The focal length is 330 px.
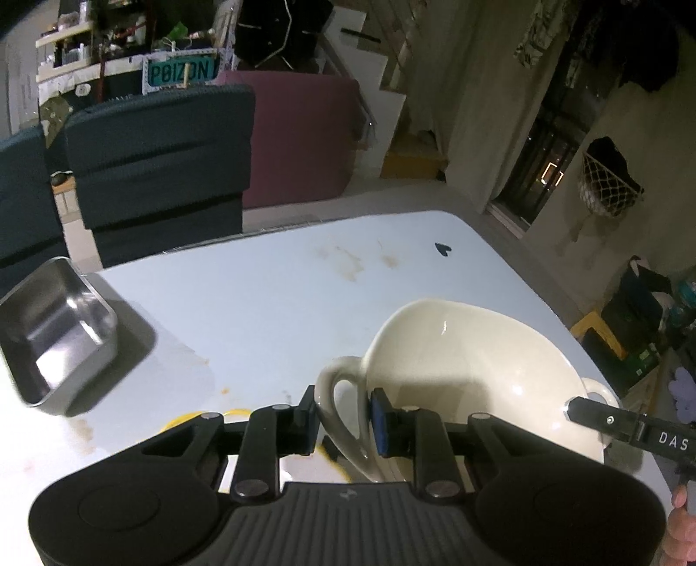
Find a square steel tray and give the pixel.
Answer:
(57, 331)

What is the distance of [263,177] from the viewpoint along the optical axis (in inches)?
58.09

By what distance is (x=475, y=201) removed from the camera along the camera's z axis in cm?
215.3

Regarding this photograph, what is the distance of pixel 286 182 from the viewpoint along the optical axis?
1.576 meters

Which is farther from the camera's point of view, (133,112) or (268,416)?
(133,112)

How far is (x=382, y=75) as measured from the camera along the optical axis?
145.2cm

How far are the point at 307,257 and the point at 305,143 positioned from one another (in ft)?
4.617

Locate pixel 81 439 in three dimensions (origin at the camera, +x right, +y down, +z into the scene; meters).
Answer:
(-0.201, 0.087, 0.170)

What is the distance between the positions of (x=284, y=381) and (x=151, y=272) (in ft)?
0.591

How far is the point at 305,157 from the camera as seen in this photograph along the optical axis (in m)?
1.524

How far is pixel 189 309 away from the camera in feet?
0.879

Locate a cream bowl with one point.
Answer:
(470, 362)

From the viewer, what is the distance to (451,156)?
2160mm

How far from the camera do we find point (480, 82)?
1.634m

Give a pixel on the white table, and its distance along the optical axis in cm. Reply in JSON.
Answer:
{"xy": [270, 296], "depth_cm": 30.0}

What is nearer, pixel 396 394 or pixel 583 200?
pixel 396 394

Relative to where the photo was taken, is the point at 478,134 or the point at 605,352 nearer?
the point at 605,352

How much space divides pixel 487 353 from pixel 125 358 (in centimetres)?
28.1

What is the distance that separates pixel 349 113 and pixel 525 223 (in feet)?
4.711

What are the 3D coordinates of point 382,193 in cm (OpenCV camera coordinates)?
(20.3, -83.4, 197.8)
